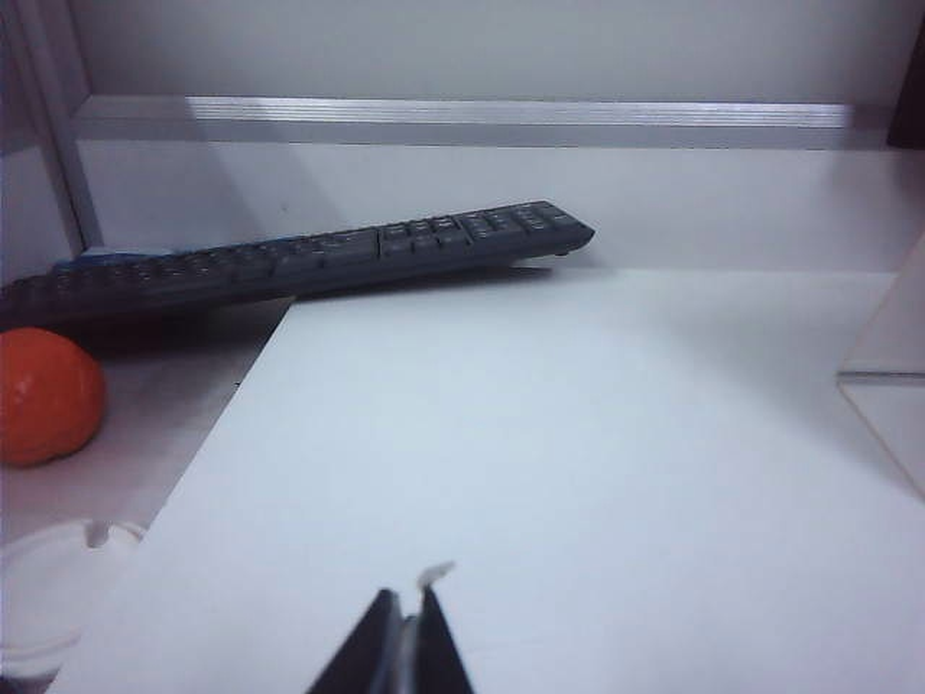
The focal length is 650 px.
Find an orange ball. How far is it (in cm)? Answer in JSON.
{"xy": [52, 386], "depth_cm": 33.1}
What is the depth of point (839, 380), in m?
0.36
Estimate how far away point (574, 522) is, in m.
0.27
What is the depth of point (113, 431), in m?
0.36
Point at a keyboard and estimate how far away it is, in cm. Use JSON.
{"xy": [297, 266], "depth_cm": 44.8}
